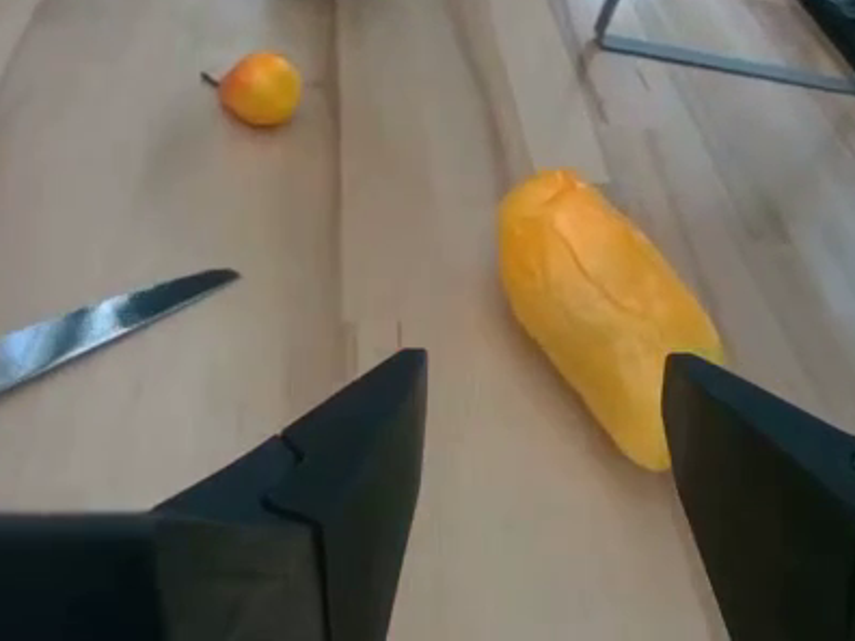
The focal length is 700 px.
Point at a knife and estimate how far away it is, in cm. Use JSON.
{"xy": [31, 350], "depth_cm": 21.6}
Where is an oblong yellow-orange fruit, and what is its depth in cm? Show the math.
Pixel: (601, 303)
Endpoints: (551, 360), (669, 265)
Apparent size = √((669 − 551)² + (360 − 265)²) = 151 px
Actual size ≈ 5.3 cm
Depth = focal length × actual size ÷ apparent size = 700 × 5.3 ÷ 151 = 24.6 cm
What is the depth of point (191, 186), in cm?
27.9
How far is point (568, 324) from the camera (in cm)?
24.0
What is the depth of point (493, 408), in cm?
25.0
